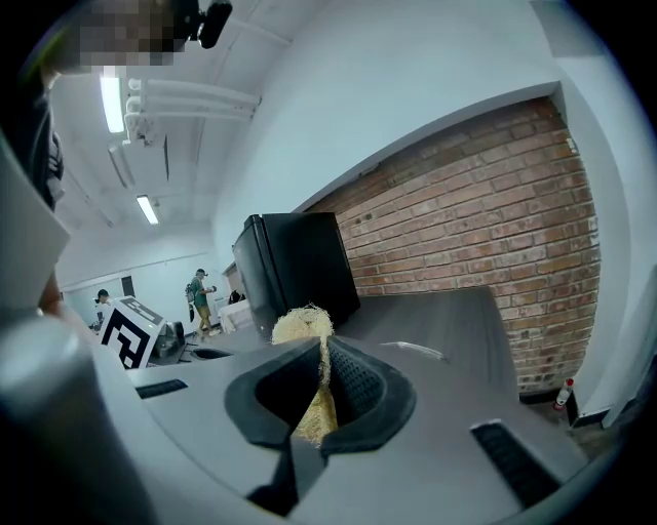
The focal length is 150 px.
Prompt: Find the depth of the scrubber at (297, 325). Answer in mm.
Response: 118 millimeters

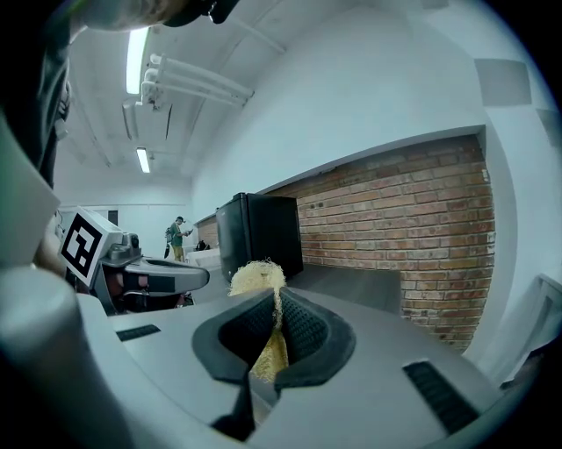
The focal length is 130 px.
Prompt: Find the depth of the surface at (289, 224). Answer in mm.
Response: 760 millimeters

